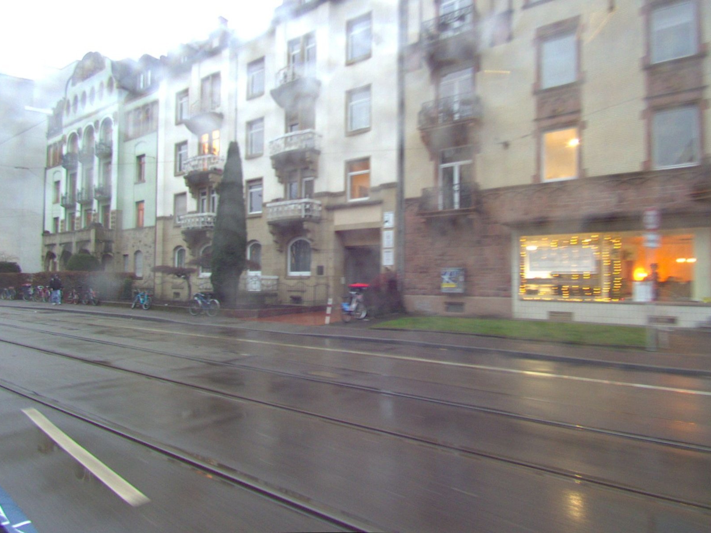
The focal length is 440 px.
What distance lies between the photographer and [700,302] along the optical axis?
46.8ft

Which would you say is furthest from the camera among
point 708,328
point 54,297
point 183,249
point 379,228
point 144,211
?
point 144,211

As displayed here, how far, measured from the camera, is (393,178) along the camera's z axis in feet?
66.7

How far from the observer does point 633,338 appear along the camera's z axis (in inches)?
427

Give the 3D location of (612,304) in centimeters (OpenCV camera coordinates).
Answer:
(879, 125, 1557)

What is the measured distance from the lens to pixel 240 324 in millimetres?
17559

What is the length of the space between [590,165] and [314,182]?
16.0 m

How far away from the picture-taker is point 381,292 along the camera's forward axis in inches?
718

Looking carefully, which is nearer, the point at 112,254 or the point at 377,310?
the point at 377,310

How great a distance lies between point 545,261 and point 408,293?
5.85 meters

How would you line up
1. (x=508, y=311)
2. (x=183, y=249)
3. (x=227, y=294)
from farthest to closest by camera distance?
(x=183, y=249)
(x=227, y=294)
(x=508, y=311)

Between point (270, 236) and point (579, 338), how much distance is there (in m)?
17.7

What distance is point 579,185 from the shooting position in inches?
640

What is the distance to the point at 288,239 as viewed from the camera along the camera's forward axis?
23743 mm

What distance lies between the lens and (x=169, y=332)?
525 inches

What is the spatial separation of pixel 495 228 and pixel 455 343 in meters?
8.04

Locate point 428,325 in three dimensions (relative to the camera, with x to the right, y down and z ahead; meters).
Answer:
(2.23, 1.75, 13.71)

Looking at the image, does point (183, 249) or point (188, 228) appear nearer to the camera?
point (188, 228)

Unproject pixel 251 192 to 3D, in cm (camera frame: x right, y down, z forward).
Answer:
(-627, -432, 2654)

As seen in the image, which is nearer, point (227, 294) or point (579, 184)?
point (579, 184)

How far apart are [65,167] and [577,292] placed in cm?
4133

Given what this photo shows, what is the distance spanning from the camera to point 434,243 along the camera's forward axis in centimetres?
1930

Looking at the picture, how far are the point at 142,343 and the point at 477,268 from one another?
1288 centimetres
